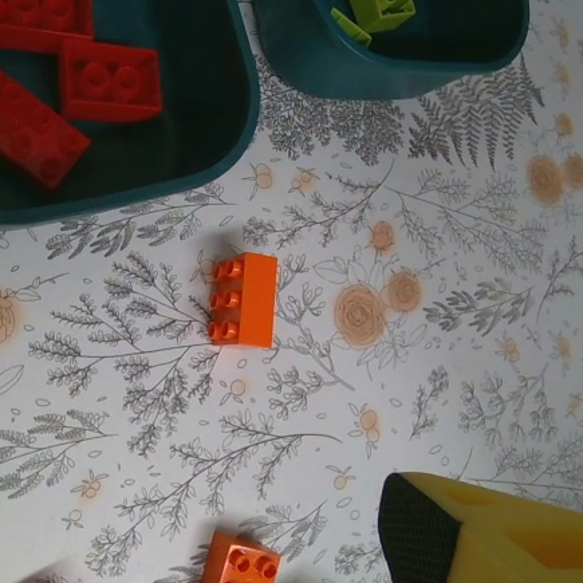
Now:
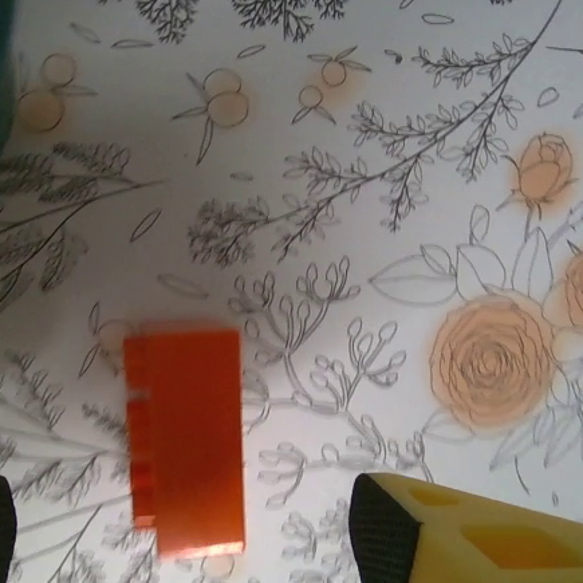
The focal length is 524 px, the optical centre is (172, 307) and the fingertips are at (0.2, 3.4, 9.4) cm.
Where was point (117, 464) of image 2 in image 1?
[200, 327]
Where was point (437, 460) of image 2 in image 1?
[335, 356]
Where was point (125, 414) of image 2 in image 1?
[207, 303]
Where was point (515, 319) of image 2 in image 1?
[370, 297]
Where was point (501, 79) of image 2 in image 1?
[368, 195]
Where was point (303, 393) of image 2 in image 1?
[282, 311]
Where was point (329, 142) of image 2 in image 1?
[301, 204]
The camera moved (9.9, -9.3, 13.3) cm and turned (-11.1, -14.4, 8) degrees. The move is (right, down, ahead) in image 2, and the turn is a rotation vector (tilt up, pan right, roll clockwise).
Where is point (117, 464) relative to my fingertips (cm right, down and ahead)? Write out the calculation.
Match in image 1: (200, 327)
Lens distortion: small
Corrected for the turn = (200, 327) rotated by (11.1, 14.4, -8) degrees = (333, 209)
Shift in y = 209 − 464 = -255 px
Pixels from centre = 209 − 307 = -98 px
Depth = (focal length × move down − pixels from centre × move ahead) ÷ shift = (524 × (-9.3) − (-98) × 13.3) ÷ (-255) = (-4873.2 − (-1303.4)) ÷ (-255) = -3569.8 ÷ (-255) = 14.0 cm
Right of the camera = (x − centre x) × depth ÷ focal length = (117 − 172) × 14.0 ÷ 524 = -1.5 cm
Down from the camera = (y − centre y) × depth ÷ focal length = (464 − 307) × 14.0 ÷ 524 = 4.2 cm
Offset = (right, down, depth) − fingertips = (-1.5, 4.2, 14.0) − (0.2, 3.4, 9.4) = (-1.7, 0.8, 4.6) cm
Between the fingers? no
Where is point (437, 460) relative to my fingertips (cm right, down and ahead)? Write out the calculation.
Match in image 1: (335, 356)
Lens distortion: small
Corrected for the turn = (335, 356) rotated by (11.1, 14.4, -8) degrees = (495, 217)
Shift in y = 217 − 460 = -243 px
Pixels from centre = 217 − 307 = -90 px
Depth = (focal length × move down − pixels from centre × move ahead) ÷ shift = (524 × (-9.3) − (-90) × 13.3) ÷ (-243) = (-4873.2 − (-1197)) ÷ (-243) = -3676.2 ÷ (-243) = 15.1 cm
Right of the camera = (x − centre x) × depth ÷ focal length = (437 − 172) × 15.1 ÷ 524 = 7.6 cm
Down from the camera = (y − centre y) × depth ÷ focal length = (460 − 307) × 15.1 ÷ 524 = 4.4 cm
Offset = (right, down, depth) − fingertips = (7.6, 4.4, 15.1) − (0.2, 3.4, 9.4) = (7.4, 1.0, 5.7) cm
Between the fingers? no
